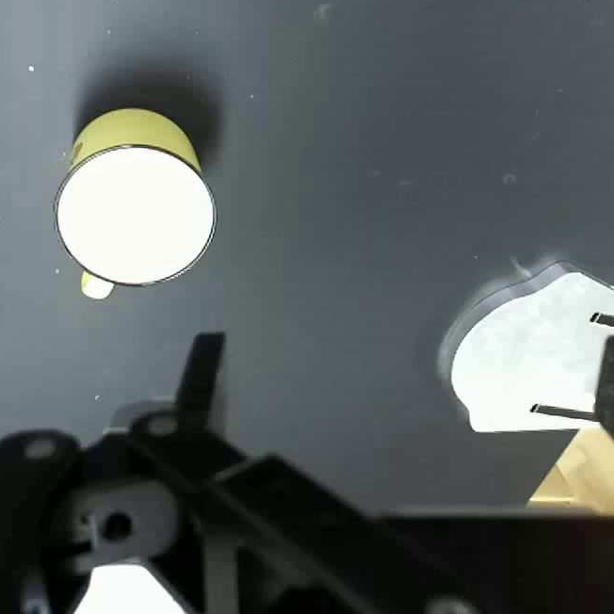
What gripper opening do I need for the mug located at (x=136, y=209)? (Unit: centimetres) around 9.1 centimetres
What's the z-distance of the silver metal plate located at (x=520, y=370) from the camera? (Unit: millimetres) around 647 millimetres
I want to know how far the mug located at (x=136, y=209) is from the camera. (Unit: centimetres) around 41.3 centimetres
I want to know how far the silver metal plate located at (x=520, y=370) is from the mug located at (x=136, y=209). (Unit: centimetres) around 40.8 centimetres
